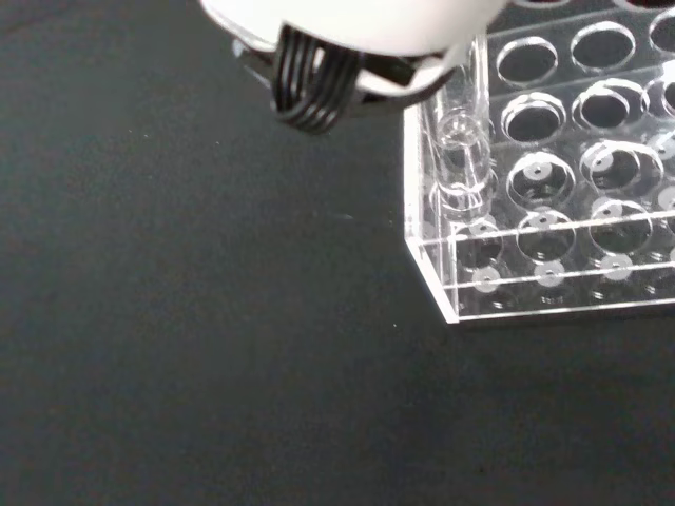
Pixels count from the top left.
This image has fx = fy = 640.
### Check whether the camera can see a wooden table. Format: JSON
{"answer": false}

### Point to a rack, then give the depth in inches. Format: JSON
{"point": [548, 278], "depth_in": 10}

